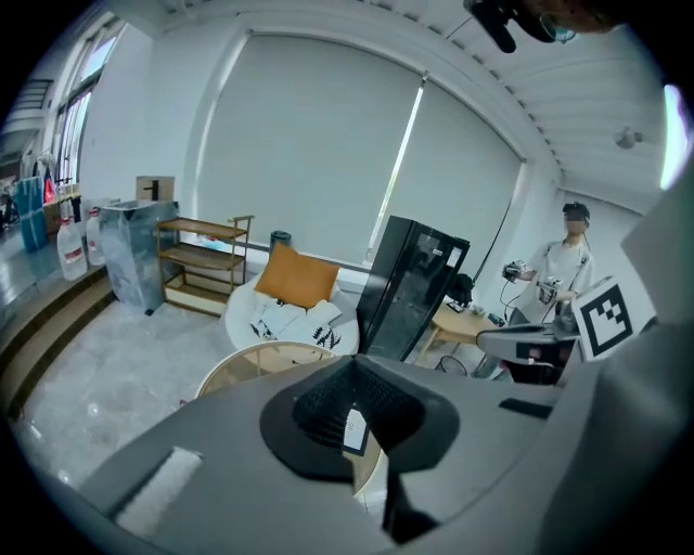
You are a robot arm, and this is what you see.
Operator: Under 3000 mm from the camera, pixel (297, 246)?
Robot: Yes
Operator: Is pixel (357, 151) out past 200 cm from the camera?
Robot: No
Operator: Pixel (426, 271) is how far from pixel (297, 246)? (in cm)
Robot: roughly 108.8 cm
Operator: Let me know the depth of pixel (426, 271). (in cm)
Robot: Close to 81.5 cm.
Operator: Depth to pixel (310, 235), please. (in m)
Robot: Close to 1.400 m.
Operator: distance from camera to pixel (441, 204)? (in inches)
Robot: 56.9 in from the camera.
